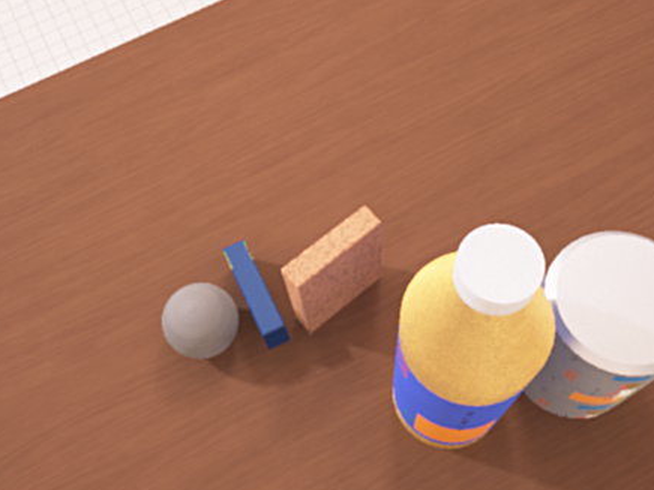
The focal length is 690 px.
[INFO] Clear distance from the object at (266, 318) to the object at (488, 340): 0.071 m
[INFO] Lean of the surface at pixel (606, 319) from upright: 90°
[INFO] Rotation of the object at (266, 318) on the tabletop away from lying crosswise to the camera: 64°
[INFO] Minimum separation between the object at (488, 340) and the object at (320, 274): 0.052 m
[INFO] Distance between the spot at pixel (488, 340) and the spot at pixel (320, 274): 0.137 m
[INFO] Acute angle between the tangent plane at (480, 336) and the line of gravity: 26°
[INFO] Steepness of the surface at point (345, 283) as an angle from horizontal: 90°
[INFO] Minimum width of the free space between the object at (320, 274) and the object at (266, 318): 0.010 m
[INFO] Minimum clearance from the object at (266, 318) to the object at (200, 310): 0.007 m
